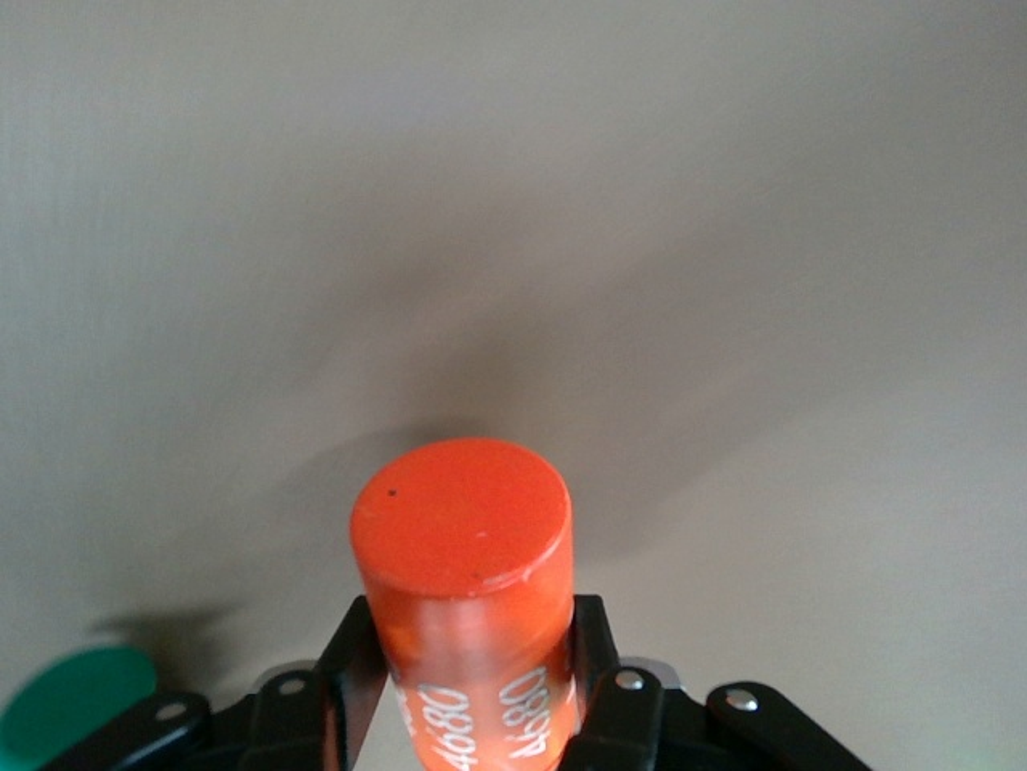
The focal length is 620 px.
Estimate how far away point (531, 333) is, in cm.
16.7
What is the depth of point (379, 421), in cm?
17.3
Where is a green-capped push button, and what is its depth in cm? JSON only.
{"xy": [90, 686], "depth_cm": 17.8}
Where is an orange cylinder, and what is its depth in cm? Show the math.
Position in the image: (461, 522)
Edge pixels: (371, 608), (572, 602)
Size in the image = √((572 − 371)² + (608 − 602)²) = 201 px
Physical size ≈ 4.2 cm
Distance = focal length × physical size ÷ size in the image = 620 × 4.2 ÷ 201 = 13.0 cm
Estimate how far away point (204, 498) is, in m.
0.18
